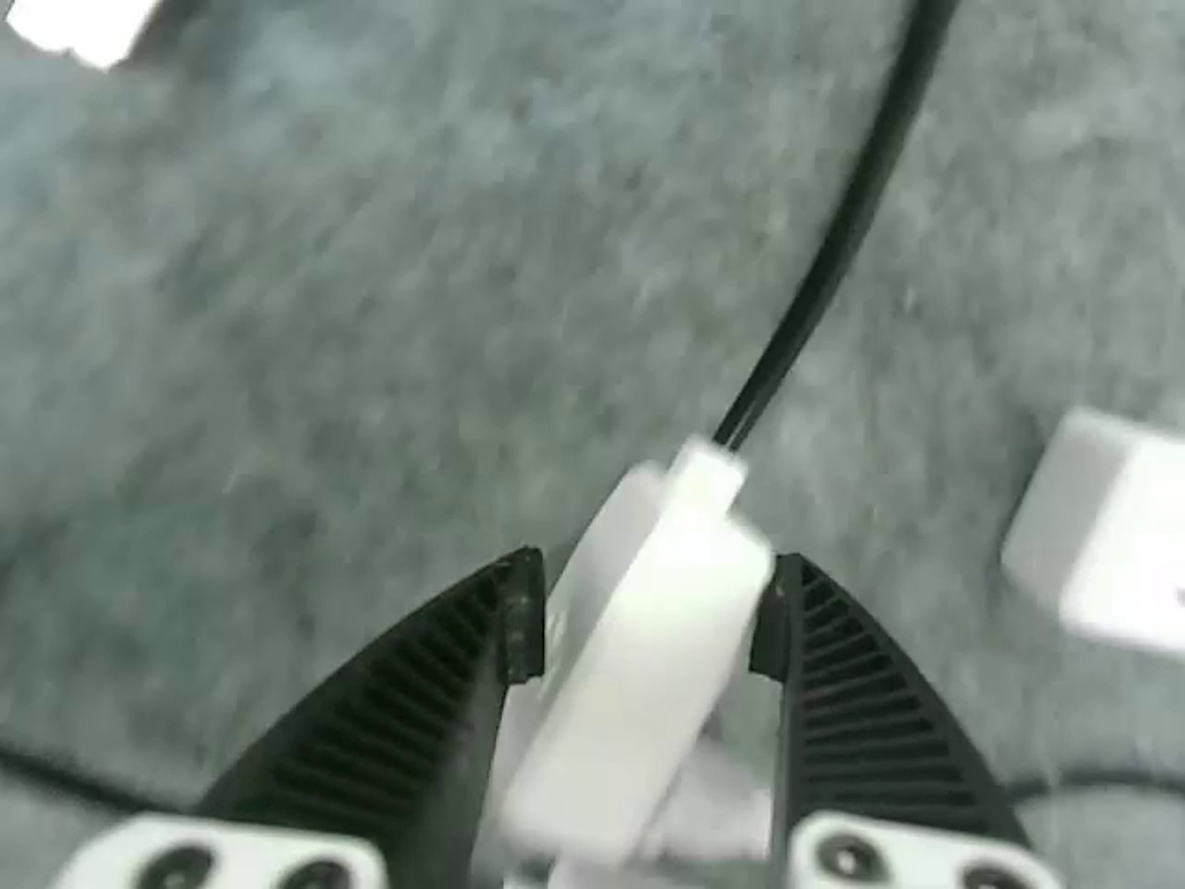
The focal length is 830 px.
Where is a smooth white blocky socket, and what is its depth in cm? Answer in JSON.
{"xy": [1097, 536], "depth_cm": 12.1}
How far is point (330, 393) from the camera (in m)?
0.125
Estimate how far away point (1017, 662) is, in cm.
14.9
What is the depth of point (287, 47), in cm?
11.3
